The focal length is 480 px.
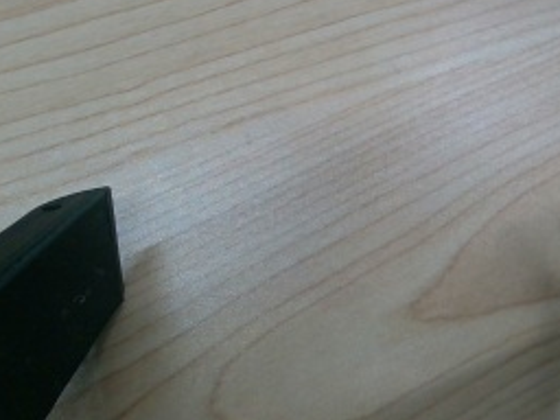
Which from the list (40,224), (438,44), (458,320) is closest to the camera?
(40,224)

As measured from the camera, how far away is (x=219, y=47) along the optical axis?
122 mm

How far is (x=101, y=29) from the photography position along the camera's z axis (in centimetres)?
12.6

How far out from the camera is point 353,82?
11.6 cm

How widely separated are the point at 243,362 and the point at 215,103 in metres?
0.060

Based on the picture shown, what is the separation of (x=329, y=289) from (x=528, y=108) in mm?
66

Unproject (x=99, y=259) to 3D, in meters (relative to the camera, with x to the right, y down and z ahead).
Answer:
(-0.030, 0.008, 0.081)

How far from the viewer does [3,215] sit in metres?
0.107

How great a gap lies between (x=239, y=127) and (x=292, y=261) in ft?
0.115

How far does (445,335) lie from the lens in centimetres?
9.3

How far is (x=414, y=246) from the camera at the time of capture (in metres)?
0.100

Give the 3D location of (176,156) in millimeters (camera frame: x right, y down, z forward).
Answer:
(-24, -12, 110)

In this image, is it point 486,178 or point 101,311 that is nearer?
point 101,311

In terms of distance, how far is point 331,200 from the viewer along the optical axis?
4.12 inches

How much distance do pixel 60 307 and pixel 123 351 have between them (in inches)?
1.06

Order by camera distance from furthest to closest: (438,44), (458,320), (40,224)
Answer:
(438,44)
(458,320)
(40,224)

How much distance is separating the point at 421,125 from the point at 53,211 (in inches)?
3.14

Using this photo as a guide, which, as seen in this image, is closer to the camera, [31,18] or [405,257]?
[405,257]

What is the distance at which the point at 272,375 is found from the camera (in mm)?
91

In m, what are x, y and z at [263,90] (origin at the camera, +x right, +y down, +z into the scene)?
(-0.004, -0.029, 0.116)

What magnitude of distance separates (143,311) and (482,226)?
0.240ft

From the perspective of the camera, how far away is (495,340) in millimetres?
92

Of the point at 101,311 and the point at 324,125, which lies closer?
the point at 101,311
